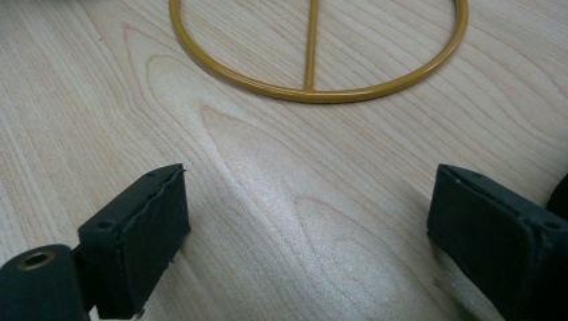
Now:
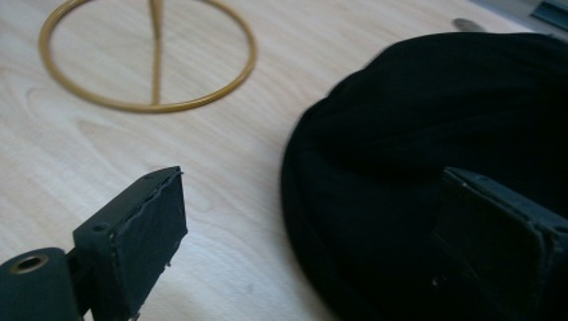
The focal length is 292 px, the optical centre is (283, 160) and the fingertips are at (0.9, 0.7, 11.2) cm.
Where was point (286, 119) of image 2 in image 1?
[528, 136]
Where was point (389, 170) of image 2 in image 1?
out of view
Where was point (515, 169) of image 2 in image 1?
out of view
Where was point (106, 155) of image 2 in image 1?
[232, 166]
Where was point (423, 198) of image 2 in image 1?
out of view
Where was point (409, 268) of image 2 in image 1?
out of view
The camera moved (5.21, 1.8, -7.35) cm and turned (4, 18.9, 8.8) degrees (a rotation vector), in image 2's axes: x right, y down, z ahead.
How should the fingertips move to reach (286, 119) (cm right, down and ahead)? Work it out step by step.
Match in image 1: (528, 136)
Lens distortion: small
Without the rotation = (528, 136) rotated by (-4, -18.9, -8.8) degrees = (391, 135)
Shift in x = 391 − 286 = 105 px
Pixels from centre = 391 − 283 = 108 px
Depth = (focal length × move right − pixels from centre × move ahead) / shift = (292 × 5.21 − 108 × (-7.35)) / 105 = (1521.32 − (-793.8)) / 105 = 2315.12 / 105 = 22.0 cm
Right of the camera = (x − centre x) × depth / focal length = (286 − 283) × 22.0 / 292 = 0.2 cm
Down from the camera = (y − centre y) × depth / focal length = (119 − 160) × 22.0 / 292 = -3.1 cm
Offset = (right, down, depth) − fingertips = (0.2, -3.1, 22.0) − (0.9, 0.7, 11.2) = (-0.7, -3.8, 10.8) cm
Between the fingers? no
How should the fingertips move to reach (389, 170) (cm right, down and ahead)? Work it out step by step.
Match in image 1: out of view, so can't triangulate
Estimated depth ≈ 13.2 cm
Right of the camera = (x − centre x) × depth / focal length = (389 − 283) × 13.2 / 292 = 4.8 cm
Down from the camera = (y − centre y) × depth / focal length = (170 − 160) × 13.2 / 292 = 0.5 cm
Offset = (right, down, depth) − fingertips = (4.8, 0.5, 13.2) − (0.9, 0.7, 11.2) = (3.9, -0.2, 2.0) cm
Between the fingers? no
